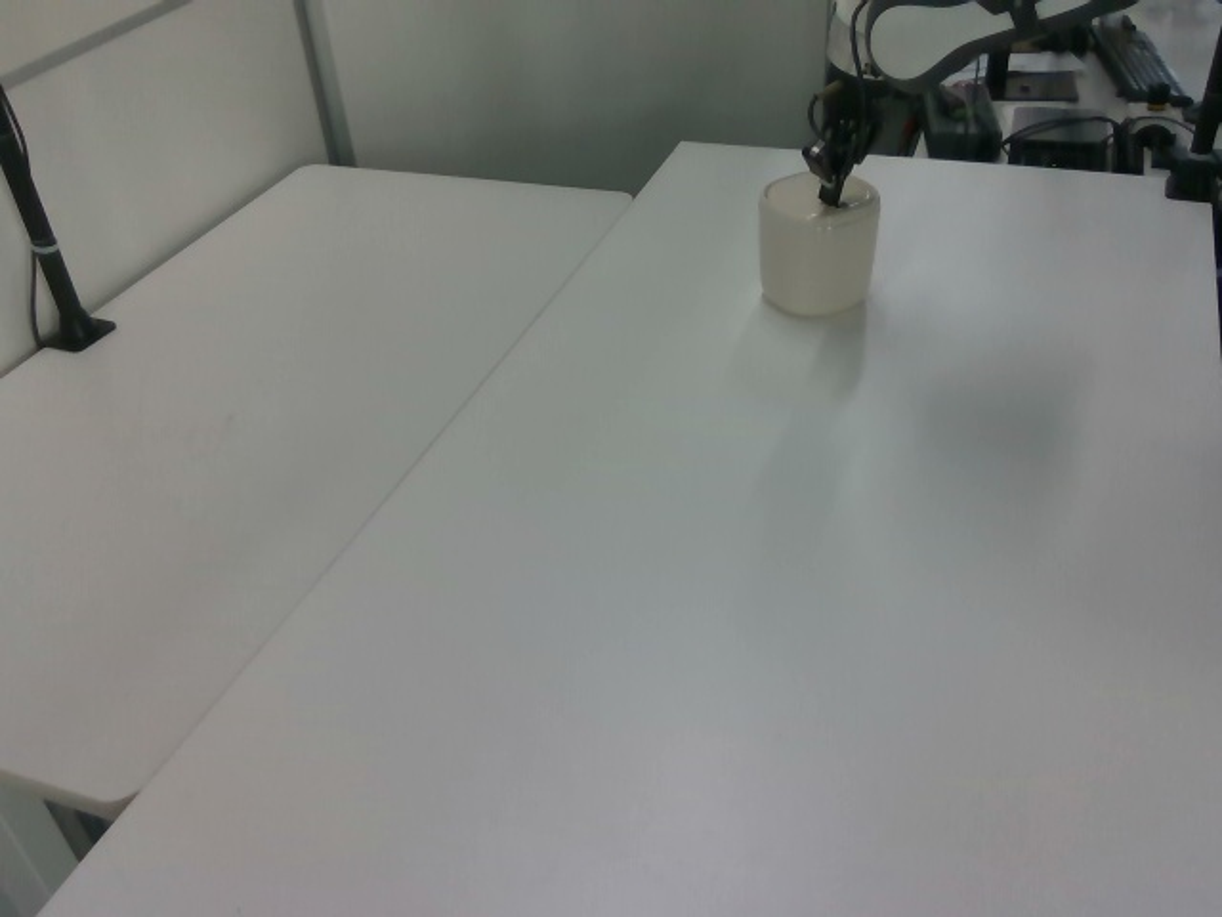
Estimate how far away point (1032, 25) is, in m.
0.99
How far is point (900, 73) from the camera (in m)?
1.07
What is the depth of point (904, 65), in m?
1.06
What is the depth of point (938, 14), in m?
1.03
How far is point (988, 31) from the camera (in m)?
1.01
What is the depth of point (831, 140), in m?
1.27
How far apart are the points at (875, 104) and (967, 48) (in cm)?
21.1
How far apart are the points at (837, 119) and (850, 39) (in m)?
0.10
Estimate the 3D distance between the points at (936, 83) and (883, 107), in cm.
18.1
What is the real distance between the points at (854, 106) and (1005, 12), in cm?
25.7
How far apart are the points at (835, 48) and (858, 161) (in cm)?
16.6
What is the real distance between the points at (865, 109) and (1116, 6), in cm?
32.4
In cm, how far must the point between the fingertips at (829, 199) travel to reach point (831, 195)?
1.7
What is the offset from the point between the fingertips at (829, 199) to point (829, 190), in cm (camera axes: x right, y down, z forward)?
-0.5, -0.5, -2.7
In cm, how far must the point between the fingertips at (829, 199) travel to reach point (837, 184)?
3.3
